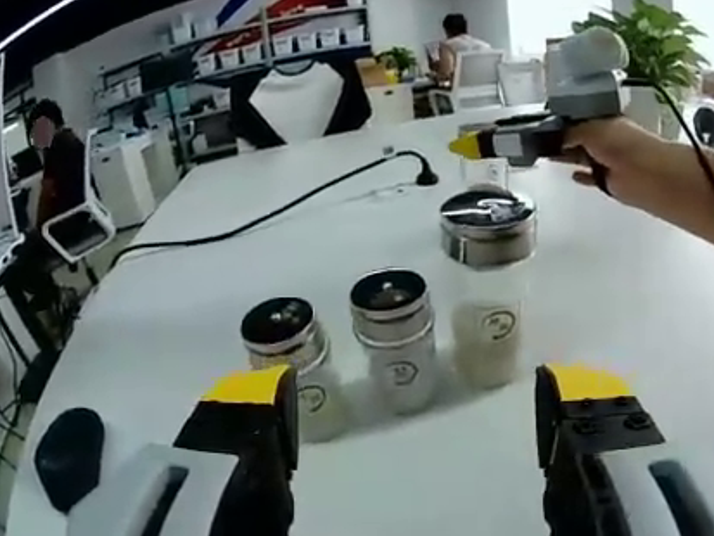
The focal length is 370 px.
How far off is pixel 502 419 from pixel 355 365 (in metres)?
0.118

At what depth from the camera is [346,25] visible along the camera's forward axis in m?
4.244

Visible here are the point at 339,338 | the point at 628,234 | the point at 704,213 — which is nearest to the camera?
the point at 704,213

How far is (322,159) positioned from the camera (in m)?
0.837

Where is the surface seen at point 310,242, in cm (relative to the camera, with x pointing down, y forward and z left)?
(-3.2, 47.2, 6.1)

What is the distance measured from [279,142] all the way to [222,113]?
13.327 feet

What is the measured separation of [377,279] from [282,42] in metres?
5.114

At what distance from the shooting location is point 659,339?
210 mm

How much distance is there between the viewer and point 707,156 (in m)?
0.160

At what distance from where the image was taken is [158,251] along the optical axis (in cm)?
53.2

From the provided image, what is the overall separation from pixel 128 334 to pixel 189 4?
5.589 metres

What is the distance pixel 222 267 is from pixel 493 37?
4728mm

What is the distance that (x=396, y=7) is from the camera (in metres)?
4.150

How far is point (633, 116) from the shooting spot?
2.182 ft

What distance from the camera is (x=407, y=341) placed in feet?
0.643

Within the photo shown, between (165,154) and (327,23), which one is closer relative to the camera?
(165,154)

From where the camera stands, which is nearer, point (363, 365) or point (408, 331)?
point (408, 331)

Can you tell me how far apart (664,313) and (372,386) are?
25.2cm

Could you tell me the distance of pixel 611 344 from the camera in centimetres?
22.6

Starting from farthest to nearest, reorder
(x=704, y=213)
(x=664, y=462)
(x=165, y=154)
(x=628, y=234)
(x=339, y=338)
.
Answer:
(x=165, y=154) → (x=628, y=234) → (x=339, y=338) → (x=704, y=213) → (x=664, y=462)

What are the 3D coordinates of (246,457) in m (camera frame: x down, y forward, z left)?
(0.043, 0.072, 0.026)

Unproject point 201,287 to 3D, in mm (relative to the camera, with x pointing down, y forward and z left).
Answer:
(29, 415, 190)

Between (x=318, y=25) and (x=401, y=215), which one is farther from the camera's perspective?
(x=318, y=25)
